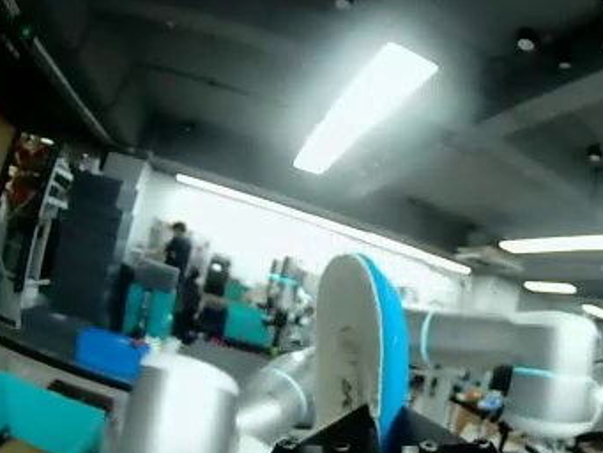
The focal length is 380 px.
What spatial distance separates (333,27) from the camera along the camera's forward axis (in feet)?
7.875

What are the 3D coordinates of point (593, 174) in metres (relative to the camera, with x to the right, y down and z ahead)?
(2.578, -0.575, 2.617)

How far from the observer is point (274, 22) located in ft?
8.268

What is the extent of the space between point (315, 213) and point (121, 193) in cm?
311.8

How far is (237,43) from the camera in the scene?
2.896 meters

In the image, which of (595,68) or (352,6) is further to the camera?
(352,6)

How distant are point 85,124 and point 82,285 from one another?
390.5 centimetres

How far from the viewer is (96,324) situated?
156.0 centimetres

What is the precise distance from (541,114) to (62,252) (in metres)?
2.852

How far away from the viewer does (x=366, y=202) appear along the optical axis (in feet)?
15.372

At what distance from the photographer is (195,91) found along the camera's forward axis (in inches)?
152.92

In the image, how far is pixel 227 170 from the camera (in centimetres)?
463.8

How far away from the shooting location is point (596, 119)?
6.568 ft

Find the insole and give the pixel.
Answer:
[370, 372]

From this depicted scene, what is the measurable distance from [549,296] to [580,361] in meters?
5.042

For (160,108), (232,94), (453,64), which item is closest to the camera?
(453,64)

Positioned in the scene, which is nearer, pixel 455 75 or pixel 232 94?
pixel 455 75

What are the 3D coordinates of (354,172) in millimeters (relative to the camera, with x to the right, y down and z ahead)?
(583, -612, 4173)
